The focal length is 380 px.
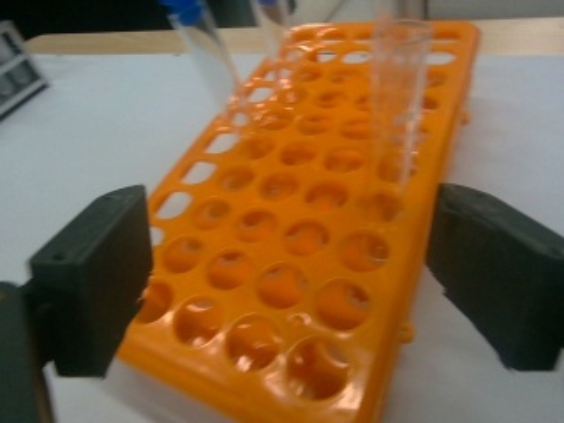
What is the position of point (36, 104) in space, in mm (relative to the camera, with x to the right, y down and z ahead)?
(-264, -115, 396)

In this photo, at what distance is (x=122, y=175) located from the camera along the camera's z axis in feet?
0.929

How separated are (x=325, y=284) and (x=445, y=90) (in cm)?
12.2

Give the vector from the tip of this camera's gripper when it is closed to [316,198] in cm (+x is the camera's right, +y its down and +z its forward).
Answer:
(1.2, -1.2, 5.3)

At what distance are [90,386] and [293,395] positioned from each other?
11.8cm

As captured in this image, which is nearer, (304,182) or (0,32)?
(304,182)

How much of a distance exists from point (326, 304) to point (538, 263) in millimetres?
72

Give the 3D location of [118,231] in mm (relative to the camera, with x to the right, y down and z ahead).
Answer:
(-35, 4, 80)

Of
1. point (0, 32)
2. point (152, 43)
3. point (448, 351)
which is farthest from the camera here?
point (152, 43)

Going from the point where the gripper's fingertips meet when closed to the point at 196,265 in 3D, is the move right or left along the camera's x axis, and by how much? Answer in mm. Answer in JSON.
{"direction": "left", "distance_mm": 37}

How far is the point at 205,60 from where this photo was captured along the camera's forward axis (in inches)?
6.32

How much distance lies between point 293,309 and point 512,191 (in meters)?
0.147

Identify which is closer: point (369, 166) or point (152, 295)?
point (152, 295)

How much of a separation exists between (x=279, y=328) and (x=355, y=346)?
0.081 ft

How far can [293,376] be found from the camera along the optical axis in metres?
0.116

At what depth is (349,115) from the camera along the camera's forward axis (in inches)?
7.67

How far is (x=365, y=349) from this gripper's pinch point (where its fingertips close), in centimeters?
4.2

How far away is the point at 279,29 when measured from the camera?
174mm

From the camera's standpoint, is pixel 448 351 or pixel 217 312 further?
pixel 448 351

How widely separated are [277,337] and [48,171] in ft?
0.901

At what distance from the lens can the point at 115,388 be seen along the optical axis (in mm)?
174

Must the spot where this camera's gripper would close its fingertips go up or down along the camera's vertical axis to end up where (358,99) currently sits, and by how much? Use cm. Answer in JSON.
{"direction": "up", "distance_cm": 6.6}

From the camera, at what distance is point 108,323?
0.075m

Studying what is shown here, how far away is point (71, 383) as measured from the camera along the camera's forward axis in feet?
0.590

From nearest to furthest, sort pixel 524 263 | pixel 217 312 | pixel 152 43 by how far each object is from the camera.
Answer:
pixel 524 263 < pixel 217 312 < pixel 152 43

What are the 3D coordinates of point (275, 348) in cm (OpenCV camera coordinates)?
(-0.2, 4.4, 12.4)

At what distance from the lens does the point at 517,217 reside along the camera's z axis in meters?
0.077
